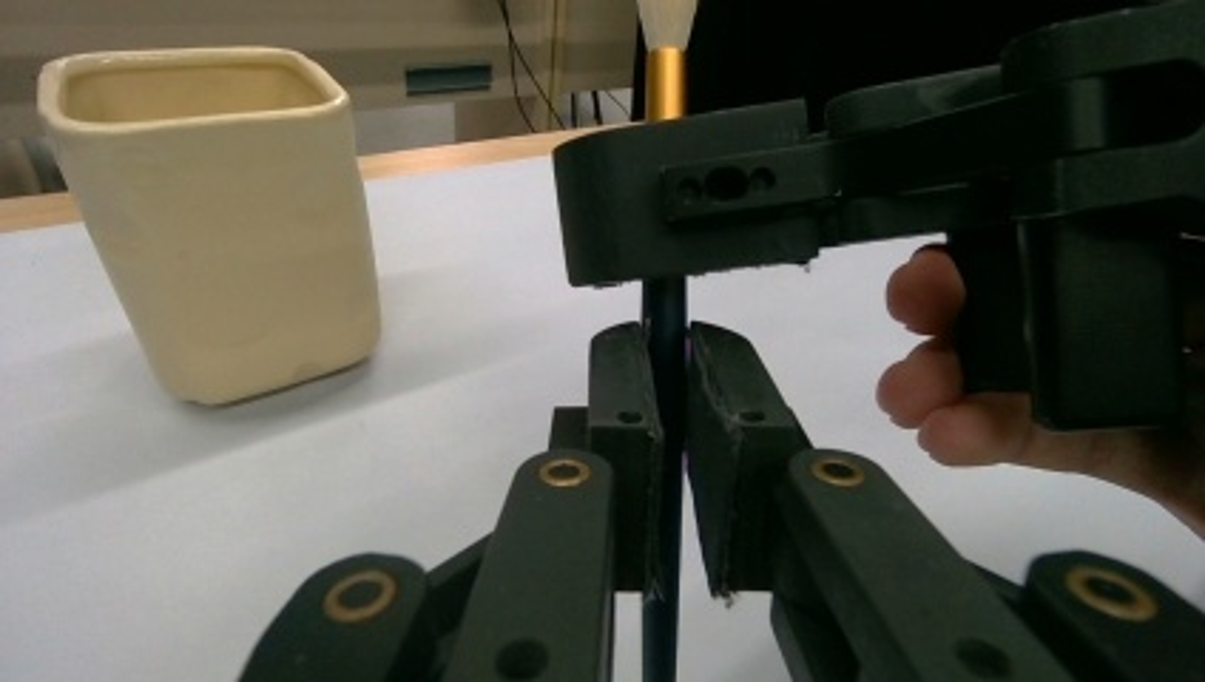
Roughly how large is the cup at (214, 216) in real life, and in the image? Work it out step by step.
Actual size: about 13.0 cm
Edges: (184, 50), (247, 396)
Size in the image = sqrt((247 - 184)^2 + (396 - 50)^2) = 352 px
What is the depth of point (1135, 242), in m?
0.086
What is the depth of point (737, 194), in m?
0.091
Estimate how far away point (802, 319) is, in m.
0.327
